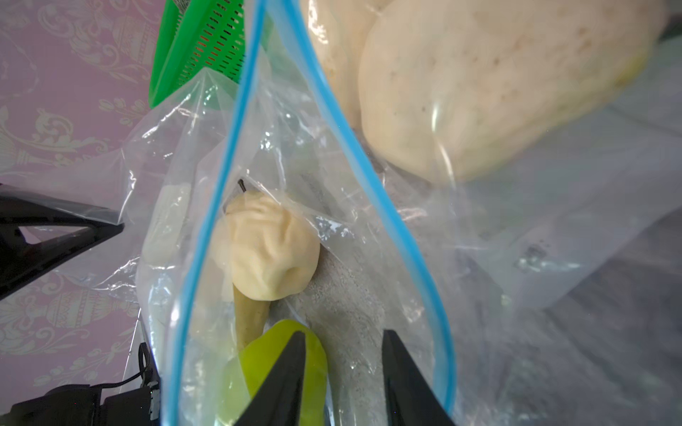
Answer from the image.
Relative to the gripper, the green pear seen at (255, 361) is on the left.
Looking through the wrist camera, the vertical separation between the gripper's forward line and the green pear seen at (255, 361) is 0.041 m down.
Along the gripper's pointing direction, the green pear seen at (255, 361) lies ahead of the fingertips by 0.020 m.
